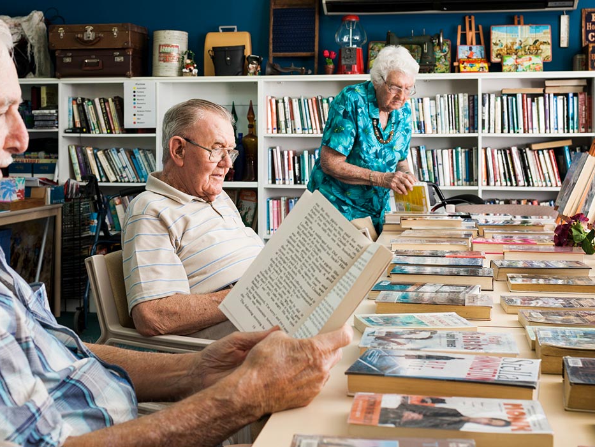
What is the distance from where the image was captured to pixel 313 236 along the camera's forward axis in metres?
1.12

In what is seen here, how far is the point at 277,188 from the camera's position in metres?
5.40

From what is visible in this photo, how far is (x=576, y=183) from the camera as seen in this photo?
3.13 meters

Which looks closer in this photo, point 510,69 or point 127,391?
point 127,391

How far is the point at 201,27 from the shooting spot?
5.60 metres

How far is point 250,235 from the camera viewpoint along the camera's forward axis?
215 centimetres

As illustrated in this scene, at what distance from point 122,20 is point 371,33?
2035 millimetres

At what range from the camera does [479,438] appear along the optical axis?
77 cm

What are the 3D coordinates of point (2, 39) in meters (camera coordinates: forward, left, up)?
(1.03, 0.43, 0.27)

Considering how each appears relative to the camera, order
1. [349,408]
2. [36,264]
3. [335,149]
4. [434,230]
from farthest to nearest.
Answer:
[36,264] → [335,149] → [434,230] → [349,408]

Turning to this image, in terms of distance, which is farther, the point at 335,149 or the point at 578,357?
the point at 335,149

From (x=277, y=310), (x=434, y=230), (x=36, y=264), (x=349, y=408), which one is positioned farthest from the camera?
(x=36, y=264)

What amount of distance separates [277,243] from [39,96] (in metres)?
4.95

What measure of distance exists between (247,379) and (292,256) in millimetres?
246

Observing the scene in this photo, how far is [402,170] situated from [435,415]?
2855 mm

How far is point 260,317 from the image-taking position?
118cm

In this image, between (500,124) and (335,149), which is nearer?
(335,149)

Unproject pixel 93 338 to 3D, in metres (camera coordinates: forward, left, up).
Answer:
(4.48, 1.30, -0.73)

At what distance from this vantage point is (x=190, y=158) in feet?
6.38

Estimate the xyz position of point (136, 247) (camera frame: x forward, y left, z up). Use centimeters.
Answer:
(173, 40, -6)

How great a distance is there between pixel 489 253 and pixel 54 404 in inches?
64.2

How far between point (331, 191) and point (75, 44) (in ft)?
9.66

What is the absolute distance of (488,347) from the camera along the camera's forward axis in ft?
3.65
